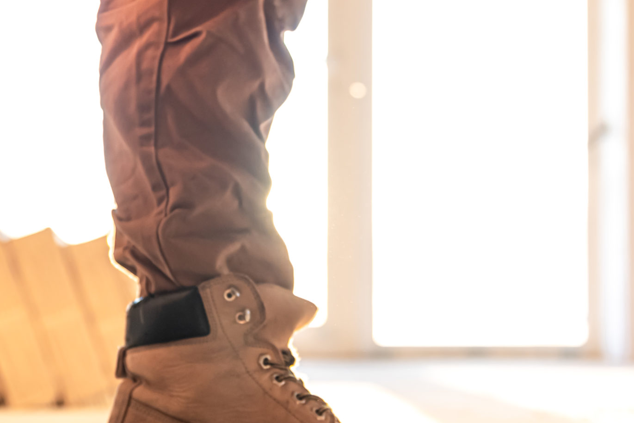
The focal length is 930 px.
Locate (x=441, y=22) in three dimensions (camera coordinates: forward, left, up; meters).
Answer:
(4.40, -0.57, 0.87)

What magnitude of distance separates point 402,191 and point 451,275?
434mm

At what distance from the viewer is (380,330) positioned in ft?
13.7

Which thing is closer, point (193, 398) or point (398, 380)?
point (193, 398)

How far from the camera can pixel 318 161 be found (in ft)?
13.7

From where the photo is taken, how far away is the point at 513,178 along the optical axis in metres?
4.34

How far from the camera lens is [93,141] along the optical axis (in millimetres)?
3544

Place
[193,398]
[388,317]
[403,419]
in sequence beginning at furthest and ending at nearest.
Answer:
[388,317]
[403,419]
[193,398]

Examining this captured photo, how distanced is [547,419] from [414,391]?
0.71 m

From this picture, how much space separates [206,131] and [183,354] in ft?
0.67

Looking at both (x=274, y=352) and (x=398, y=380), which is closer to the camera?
(x=274, y=352)

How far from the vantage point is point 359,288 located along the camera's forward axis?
4124mm

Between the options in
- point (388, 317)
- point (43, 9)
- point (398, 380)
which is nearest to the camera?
point (398, 380)

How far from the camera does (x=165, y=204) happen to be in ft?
2.75

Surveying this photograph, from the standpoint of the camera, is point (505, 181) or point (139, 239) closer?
point (139, 239)

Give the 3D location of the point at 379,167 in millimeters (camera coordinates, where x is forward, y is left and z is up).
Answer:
(4247, -283, 196)

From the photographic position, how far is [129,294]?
2.22m

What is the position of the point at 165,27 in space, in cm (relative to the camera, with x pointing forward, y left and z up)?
(86, 14, 17)

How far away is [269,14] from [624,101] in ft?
11.9

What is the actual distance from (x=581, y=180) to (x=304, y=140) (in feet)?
4.45

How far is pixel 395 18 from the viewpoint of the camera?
4347 millimetres

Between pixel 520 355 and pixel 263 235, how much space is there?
3555 millimetres

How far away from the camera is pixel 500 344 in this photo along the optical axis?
166 inches
